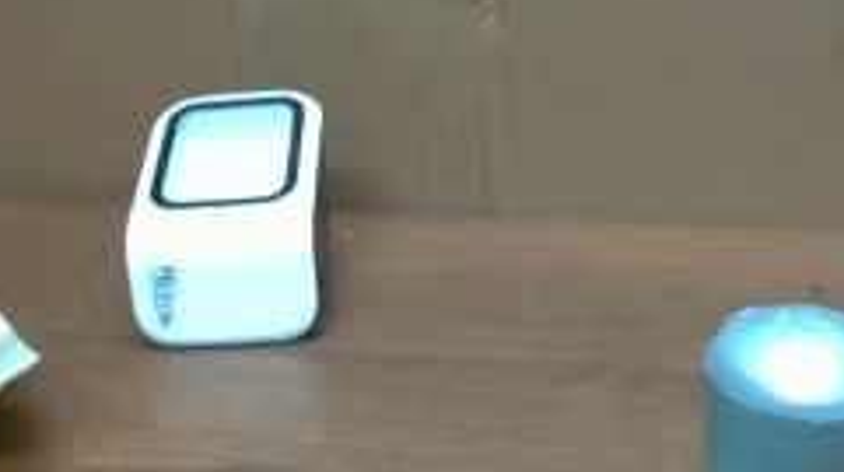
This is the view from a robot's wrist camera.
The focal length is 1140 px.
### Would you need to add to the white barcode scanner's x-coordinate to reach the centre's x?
Yes

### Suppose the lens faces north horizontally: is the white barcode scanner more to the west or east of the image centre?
West

